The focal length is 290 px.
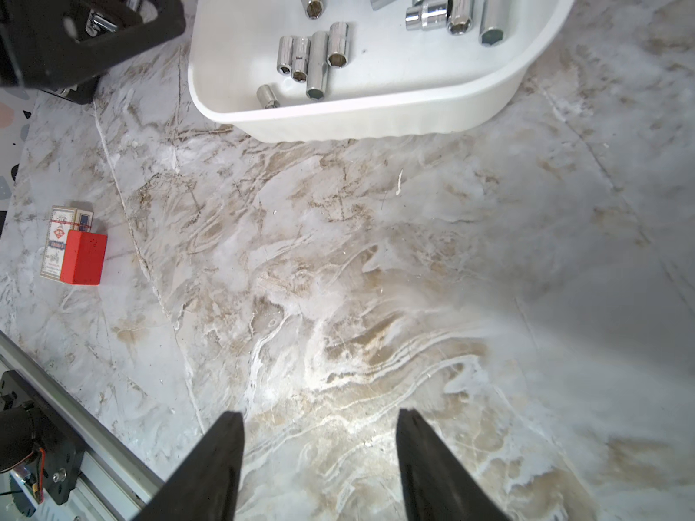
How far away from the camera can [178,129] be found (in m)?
0.314

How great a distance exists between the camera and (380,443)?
0.699 feet

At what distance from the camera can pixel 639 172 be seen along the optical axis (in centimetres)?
18.3

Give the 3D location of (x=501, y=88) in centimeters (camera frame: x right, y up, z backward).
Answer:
(7.7, 8.1, -15.6)

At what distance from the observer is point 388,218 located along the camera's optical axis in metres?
0.226

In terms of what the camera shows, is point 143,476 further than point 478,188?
Yes

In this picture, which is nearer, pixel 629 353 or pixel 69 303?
pixel 629 353

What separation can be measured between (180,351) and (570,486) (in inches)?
12.36

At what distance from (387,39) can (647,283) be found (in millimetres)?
230

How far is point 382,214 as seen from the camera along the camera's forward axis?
22.8 cm

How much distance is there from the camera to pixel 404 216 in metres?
0.223

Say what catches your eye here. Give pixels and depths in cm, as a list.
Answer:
- red block (83, 256): 31.8 cm
- card pack (54, 234): 34.7 cm
- white storage box (384, 119): 18.7 cm

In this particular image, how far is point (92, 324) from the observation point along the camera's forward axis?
33.2 cm

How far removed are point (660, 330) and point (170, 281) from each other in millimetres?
378

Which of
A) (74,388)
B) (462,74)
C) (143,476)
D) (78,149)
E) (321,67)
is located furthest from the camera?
(78,149)

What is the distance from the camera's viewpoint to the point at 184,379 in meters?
0.277

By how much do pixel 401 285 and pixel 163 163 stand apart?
0.295m

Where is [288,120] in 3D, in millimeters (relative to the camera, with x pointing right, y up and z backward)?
(-41, 88, -194)
